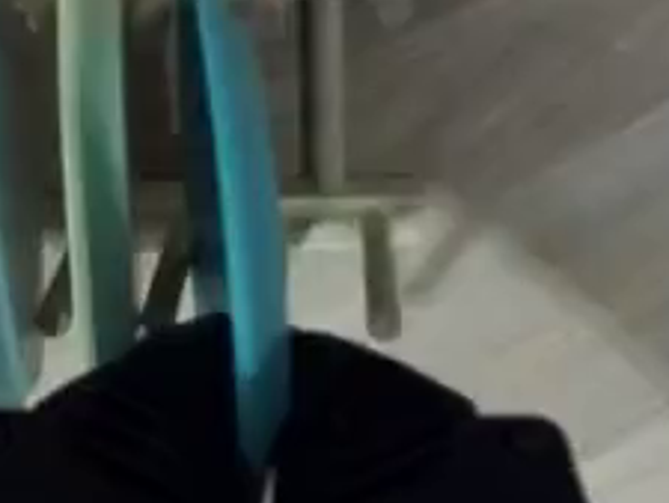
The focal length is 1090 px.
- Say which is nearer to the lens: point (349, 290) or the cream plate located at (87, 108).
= cream plate located at (87, 108)
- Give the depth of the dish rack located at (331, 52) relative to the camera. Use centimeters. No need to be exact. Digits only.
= 28
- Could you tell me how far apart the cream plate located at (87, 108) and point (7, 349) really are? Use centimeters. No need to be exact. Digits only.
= 5
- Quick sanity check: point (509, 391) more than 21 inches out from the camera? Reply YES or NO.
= NO.
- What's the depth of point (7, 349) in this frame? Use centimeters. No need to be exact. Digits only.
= 20
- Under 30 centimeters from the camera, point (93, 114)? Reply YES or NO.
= YES.
